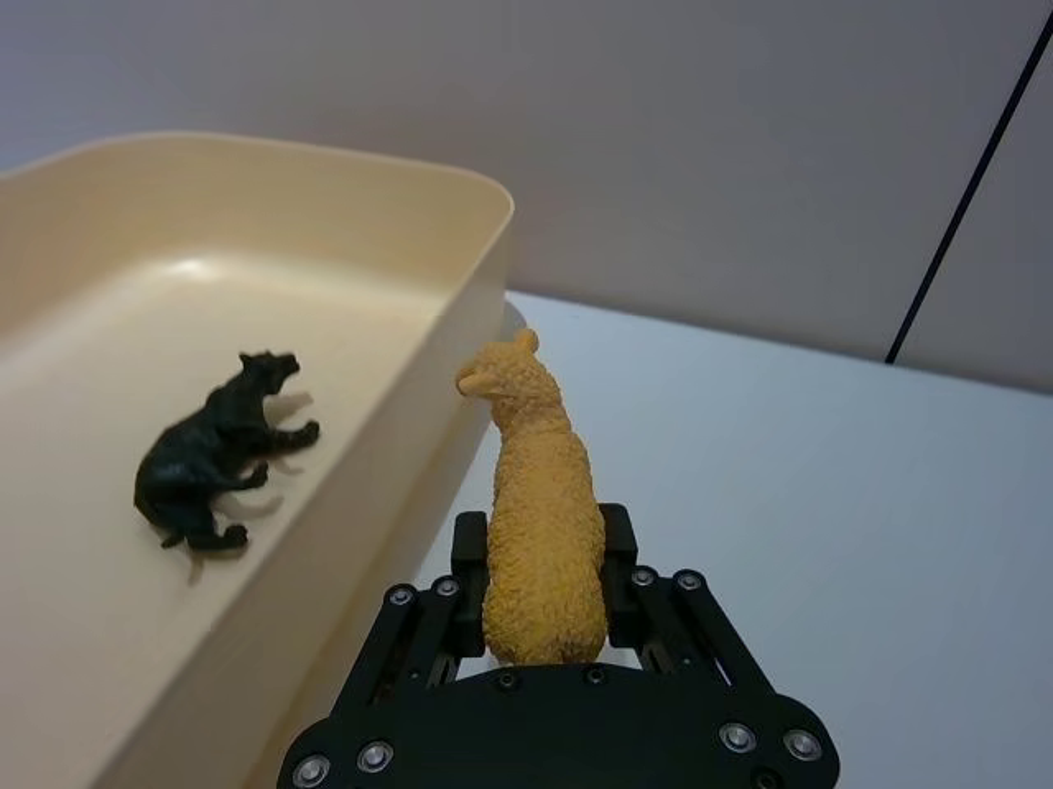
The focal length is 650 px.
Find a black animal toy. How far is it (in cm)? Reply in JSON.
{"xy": [199, 459], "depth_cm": 25.2}
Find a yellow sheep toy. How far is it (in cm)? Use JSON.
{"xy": [543, 607], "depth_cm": 14.1}
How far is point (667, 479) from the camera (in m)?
0.296
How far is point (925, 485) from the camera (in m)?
0.306
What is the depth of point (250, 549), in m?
0.251
